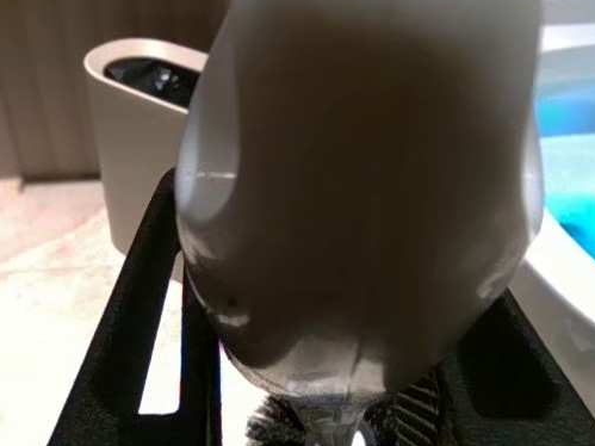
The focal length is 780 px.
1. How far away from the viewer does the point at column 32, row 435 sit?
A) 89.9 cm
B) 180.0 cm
A)
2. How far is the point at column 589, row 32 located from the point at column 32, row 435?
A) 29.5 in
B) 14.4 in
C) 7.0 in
A)
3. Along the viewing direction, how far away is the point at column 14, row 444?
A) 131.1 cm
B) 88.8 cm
B)
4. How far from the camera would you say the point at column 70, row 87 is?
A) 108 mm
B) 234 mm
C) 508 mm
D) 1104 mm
D)
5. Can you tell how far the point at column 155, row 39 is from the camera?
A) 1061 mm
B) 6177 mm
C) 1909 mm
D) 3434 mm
A)
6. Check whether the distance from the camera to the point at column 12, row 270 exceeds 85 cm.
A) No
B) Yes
B)
